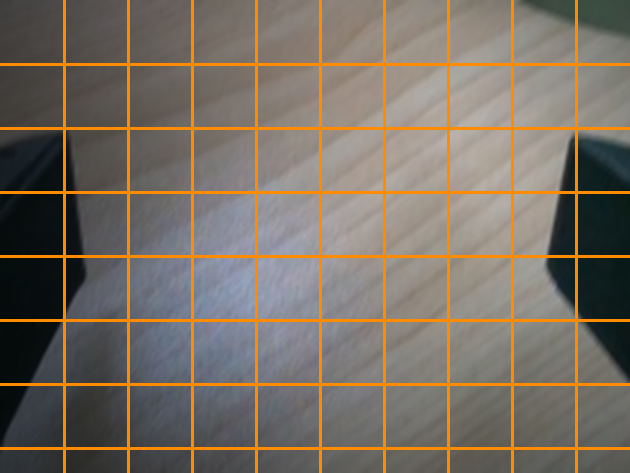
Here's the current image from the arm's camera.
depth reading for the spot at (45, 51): 0.149 metres.
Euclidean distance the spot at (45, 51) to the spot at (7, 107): 0.018 metres.
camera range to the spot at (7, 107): 0.141 metres.
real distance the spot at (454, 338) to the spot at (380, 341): 0.016 metres.
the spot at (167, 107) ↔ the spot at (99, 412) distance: 0.070 metres.
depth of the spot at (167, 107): 0.147 metres.
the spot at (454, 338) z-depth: 0.134 metres.
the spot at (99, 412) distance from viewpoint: 0.116 metres.
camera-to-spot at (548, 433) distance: 0.129 metres.
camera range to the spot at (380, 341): 0.131 metres.
